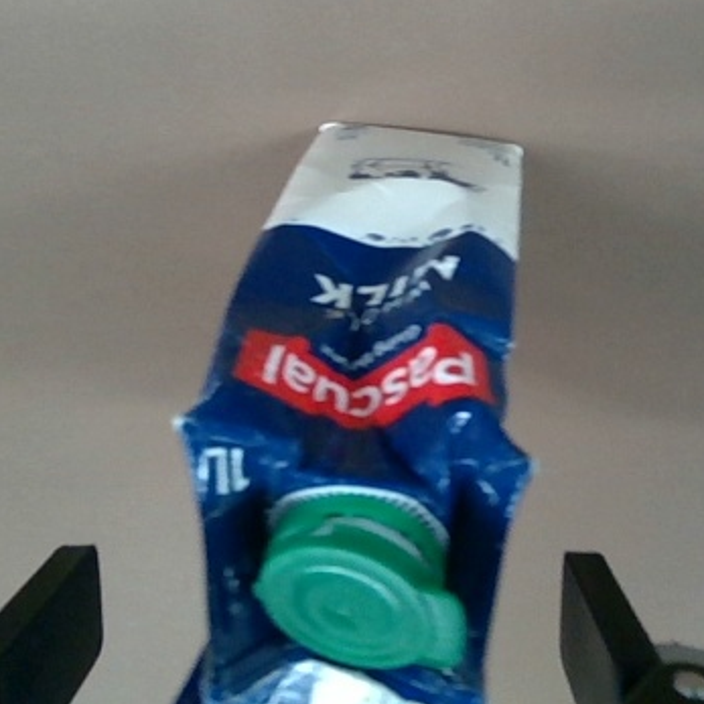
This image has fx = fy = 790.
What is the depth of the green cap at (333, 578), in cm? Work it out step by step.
Real size ≈ 3.0 cm
Edge pixels: (258, 578), (443, 578)
Apparent size = 443 − 258 = 185 px
Depth = focal length × real size ÷ apparent size = 790 × 3.0 ÷ 185 = 12.8 cm
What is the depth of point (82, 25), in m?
0.287
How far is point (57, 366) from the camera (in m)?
0.356
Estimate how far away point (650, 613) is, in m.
0.384
